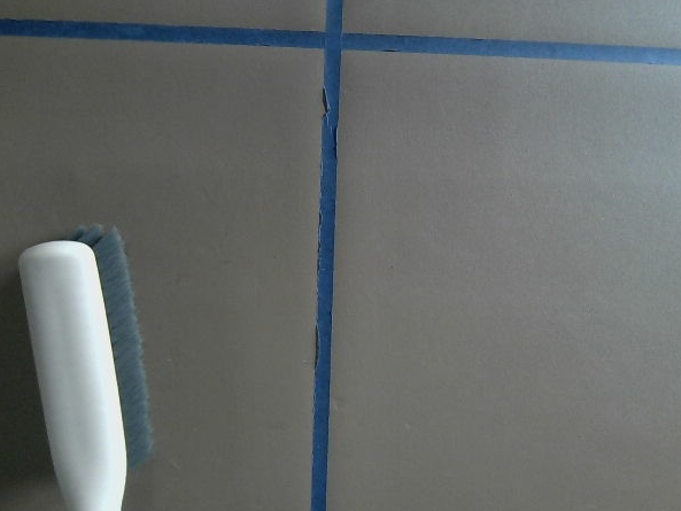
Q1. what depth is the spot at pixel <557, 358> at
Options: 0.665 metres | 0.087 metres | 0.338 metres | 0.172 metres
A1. 0.338 metres

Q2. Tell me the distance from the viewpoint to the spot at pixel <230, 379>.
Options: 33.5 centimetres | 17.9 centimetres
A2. 33.5 centimetres

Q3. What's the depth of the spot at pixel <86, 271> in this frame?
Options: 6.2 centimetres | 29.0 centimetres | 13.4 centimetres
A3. 29.0 centimetres

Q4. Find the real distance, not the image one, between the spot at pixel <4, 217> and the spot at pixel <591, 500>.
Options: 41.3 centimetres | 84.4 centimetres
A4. 41.3 centimetres

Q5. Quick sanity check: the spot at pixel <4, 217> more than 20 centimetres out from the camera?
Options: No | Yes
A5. Yes

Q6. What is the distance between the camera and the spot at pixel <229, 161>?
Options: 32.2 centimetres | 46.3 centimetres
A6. 32.2 centimetres

